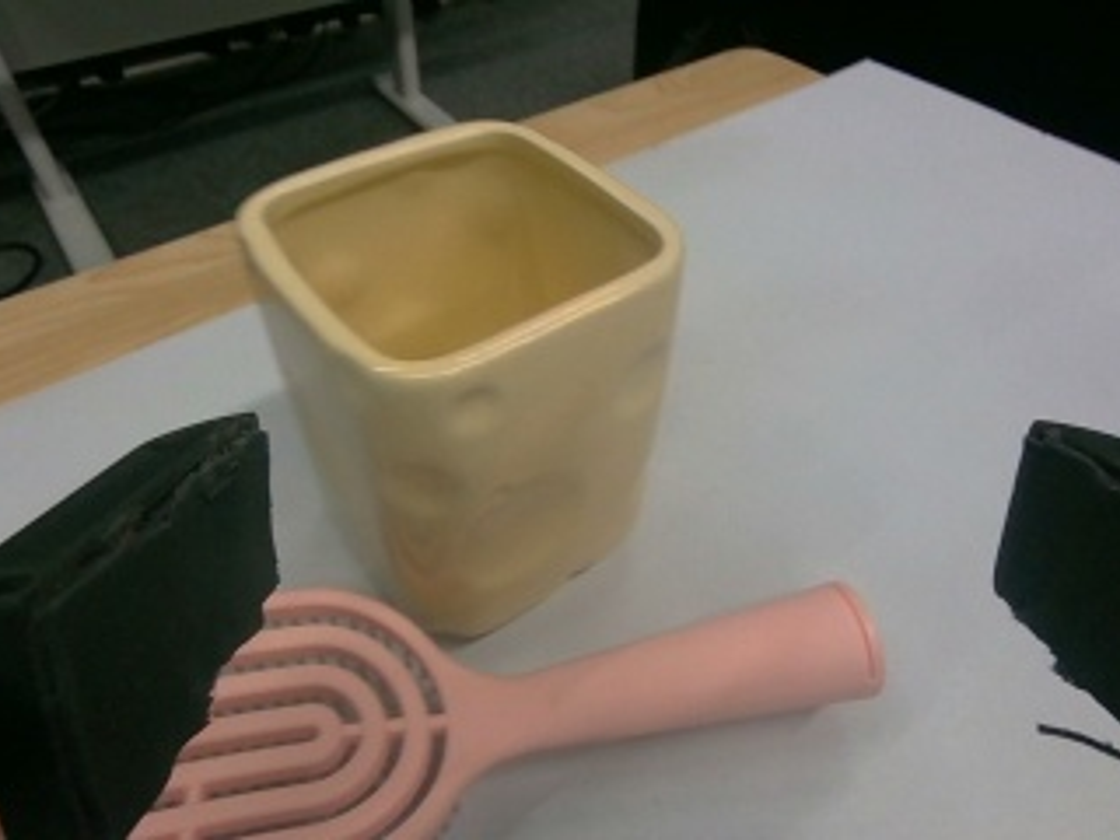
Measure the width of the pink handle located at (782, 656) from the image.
Around 2.1cm.
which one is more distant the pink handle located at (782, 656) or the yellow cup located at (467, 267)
The yellow cup.
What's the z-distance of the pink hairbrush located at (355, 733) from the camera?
Around 17.5cm.
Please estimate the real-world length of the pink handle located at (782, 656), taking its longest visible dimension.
Around 10.0cm.
